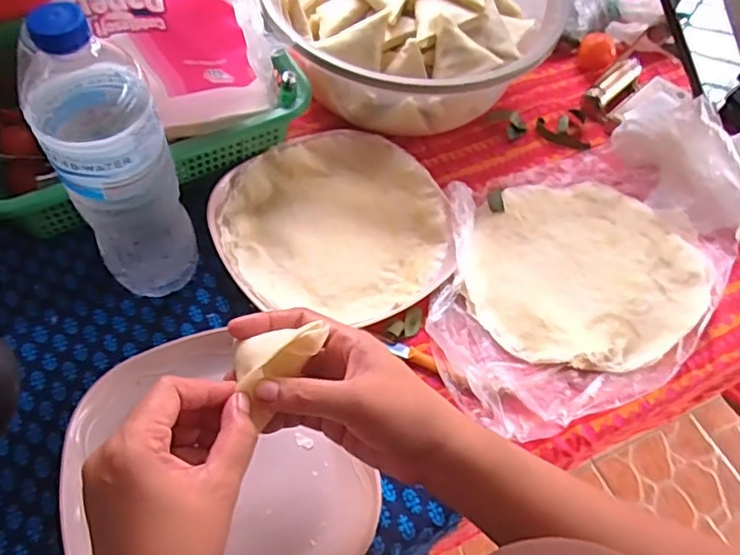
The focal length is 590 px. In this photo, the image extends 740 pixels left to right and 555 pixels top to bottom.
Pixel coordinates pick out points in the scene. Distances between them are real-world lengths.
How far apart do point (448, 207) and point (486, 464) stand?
0.945 feet

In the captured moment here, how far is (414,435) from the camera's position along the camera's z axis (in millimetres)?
320

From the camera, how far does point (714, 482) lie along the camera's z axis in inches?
53.02

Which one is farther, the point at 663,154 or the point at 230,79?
the point at 663,154

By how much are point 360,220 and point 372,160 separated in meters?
0.07

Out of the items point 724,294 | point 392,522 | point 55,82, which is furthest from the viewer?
point 724,294

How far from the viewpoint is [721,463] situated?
1373mm

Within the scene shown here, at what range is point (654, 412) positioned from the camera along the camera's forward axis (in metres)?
0.50

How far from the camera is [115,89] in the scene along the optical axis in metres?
0.35

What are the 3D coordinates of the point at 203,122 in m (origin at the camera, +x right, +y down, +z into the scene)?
(-0.150, -0.140, 0.522)

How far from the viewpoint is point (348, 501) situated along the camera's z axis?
41.5 centimetres

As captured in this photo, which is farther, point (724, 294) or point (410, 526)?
point (724, 294)

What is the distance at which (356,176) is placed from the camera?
598 millimetres

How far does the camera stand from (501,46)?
0.58 m

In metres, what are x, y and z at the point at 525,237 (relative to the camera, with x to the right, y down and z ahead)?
(0.147, -0.038, 0.566)

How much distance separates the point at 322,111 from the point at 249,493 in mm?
392

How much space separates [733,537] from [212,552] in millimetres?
1400

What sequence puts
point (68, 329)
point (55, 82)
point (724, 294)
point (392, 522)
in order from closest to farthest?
point (55, 82), point (392, 522), point (68, 329), point (724, 294)

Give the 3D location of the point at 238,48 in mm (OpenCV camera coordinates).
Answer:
(-108, -187, 472)

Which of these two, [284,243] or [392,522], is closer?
[392,522]

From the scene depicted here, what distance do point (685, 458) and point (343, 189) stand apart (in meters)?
1.19

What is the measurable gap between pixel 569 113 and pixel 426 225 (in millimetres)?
233

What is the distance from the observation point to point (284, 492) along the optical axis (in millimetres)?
427
